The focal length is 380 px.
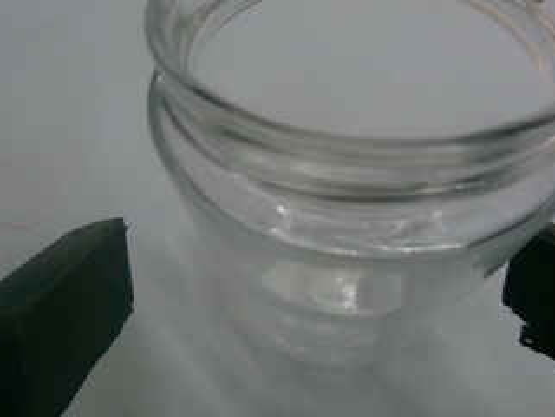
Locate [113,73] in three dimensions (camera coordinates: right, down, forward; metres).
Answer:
(-0.097, -0.079, 0.223)

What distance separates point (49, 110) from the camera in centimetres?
20.8

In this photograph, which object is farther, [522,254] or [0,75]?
[0,75]

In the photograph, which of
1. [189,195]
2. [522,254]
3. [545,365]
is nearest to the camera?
[522,254]

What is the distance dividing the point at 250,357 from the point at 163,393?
31 mm

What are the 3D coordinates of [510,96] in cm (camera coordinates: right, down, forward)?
(12.6, -6.1, 20.1)

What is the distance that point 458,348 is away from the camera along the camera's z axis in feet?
0.425

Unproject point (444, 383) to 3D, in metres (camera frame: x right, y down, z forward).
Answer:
(0.056, 0.058, 0.124)

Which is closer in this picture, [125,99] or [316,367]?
[316,367]

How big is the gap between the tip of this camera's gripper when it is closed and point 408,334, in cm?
5.3

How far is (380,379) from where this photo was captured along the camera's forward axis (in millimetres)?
126

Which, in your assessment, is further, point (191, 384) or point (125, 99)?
point (125, 99)

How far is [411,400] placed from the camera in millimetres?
122

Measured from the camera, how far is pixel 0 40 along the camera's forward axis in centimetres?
24.6

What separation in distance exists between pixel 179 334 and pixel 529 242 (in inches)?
4.49

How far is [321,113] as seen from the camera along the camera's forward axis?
0.652ft

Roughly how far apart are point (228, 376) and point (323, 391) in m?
0.033

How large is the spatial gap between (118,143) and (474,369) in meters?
0.183

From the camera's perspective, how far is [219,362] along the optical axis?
0.132m

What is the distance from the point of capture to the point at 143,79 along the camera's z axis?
0.218 meters

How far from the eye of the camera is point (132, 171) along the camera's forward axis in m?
0.181

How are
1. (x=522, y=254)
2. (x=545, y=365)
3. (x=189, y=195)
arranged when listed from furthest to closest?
(x=189, y=195) > (x=545, y=365) > (x=522, y=254)

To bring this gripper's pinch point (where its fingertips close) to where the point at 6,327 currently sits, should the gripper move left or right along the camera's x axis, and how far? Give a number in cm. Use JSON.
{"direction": "left", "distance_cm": 4.9}

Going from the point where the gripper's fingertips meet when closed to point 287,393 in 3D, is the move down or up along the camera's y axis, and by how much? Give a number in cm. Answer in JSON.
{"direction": "down", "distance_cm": 5.5}

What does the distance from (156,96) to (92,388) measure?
0.486ft

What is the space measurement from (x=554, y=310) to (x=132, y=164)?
0.172 meters

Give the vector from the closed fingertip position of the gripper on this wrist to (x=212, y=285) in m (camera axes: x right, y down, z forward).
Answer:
(-0.035, 0.024, 0.035)
